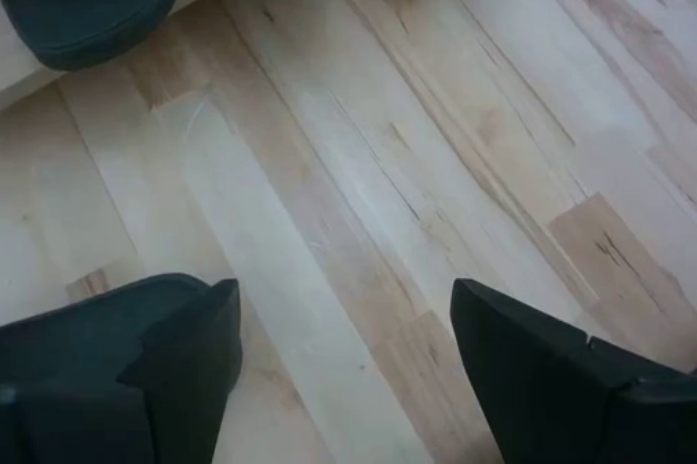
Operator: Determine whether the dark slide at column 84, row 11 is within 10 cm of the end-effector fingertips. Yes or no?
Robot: no
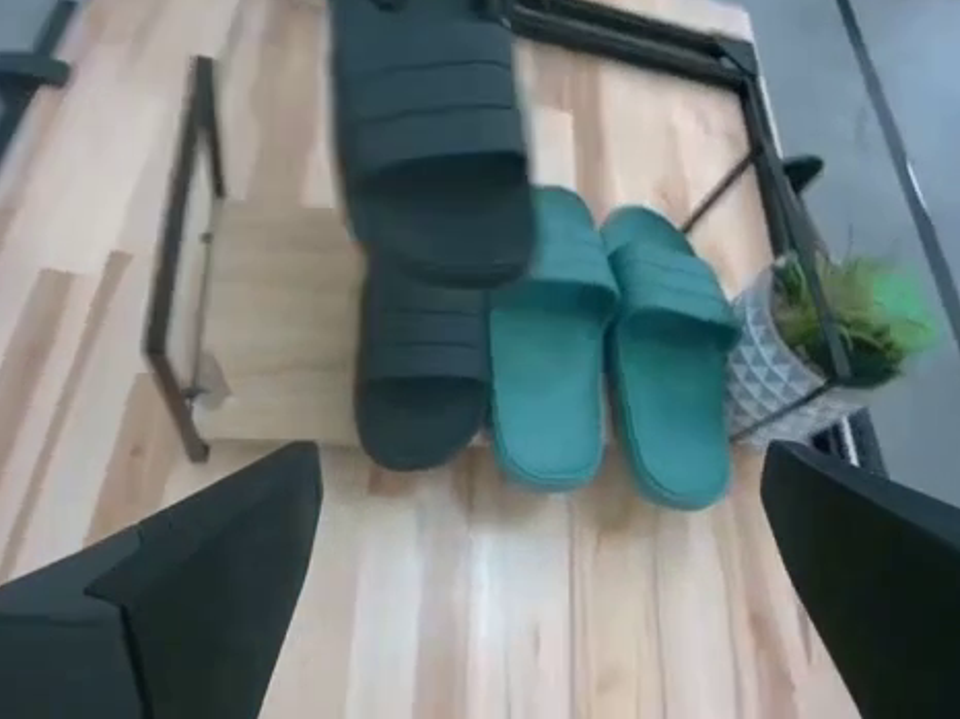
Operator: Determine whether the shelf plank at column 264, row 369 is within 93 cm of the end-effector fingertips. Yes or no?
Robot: yes
